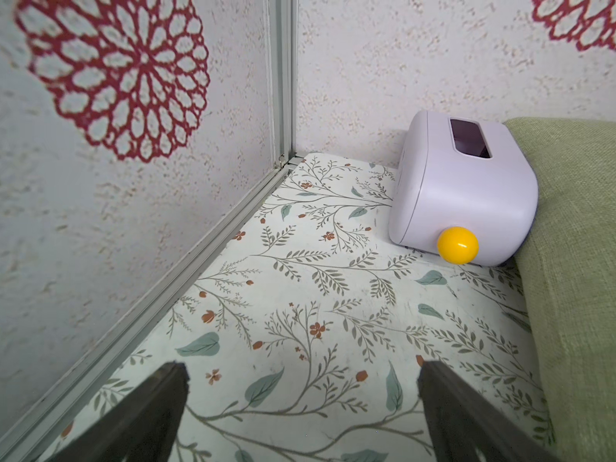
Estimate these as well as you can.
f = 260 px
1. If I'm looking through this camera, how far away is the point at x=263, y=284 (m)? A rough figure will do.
Measured from the camera, the point at x=263, y=284 is 0.25 m away.
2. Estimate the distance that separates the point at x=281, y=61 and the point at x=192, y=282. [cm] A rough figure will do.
The point at x=281, y=61 and the point at x=192, y=282 sit about 34 cm from each other.
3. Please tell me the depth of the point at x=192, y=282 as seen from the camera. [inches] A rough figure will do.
The point at x=192, y=282 sits 10 in from the camera.
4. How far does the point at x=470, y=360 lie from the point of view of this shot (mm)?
Measured from the camera, the point at x=470, y=360 is 205 mm away.
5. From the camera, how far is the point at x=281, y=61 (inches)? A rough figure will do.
The range from the camera to the point at x=281, y=61 is 16 in.
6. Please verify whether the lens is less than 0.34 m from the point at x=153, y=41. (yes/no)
Yes.
